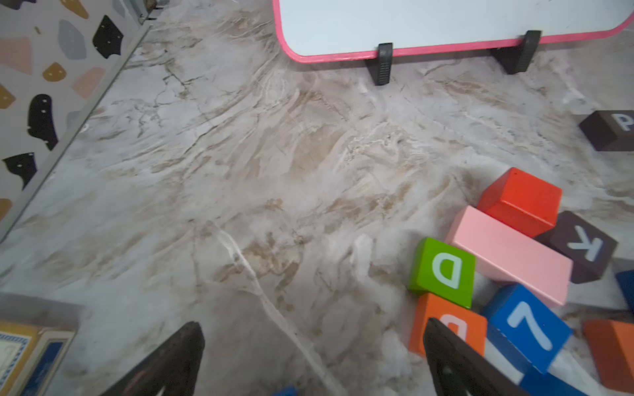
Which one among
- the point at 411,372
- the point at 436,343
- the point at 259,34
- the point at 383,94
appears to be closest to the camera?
the point at 436,343

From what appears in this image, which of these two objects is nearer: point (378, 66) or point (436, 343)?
point (436, 343)

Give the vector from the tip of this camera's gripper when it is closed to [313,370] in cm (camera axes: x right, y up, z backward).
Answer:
(0.0, -3.1, -2.2)

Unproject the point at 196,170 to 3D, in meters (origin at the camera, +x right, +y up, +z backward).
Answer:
(-0.094, 0.027, -0.180)

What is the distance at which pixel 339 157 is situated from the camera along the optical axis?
182mm

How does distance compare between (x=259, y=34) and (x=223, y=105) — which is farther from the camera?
(x=259, y=34)

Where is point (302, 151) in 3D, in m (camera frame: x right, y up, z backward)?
(-0.009, 0.042, -0.186)

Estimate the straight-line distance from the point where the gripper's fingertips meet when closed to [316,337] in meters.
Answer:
0.035

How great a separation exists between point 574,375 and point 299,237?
160mm

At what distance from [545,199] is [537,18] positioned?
0.193 m

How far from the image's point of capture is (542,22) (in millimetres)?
209

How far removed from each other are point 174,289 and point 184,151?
0.353 feet

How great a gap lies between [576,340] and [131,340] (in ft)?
0.809

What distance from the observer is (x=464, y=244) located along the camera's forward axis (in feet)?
0.430

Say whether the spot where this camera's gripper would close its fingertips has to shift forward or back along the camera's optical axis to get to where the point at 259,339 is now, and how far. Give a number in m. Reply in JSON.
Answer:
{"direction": "forward", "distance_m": 0.030}

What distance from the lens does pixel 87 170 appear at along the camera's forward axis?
183 millimetres

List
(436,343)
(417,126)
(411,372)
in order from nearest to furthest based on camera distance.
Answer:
(436,343) < (411,372) < (417,126)

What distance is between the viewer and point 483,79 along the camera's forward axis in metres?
0.223

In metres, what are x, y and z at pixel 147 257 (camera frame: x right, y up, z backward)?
(-0.110, -0.032, -0.148)

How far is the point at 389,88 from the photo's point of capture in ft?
0.721

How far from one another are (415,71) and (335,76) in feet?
0.274

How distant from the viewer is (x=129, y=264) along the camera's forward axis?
14.6 centimetres

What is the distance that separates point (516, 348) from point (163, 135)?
0.911ft

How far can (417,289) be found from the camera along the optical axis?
126mm

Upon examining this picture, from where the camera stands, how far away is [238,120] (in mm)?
204

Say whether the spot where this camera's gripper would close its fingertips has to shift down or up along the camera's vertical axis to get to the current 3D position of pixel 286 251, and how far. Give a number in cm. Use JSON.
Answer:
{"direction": "up", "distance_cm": 2.2}
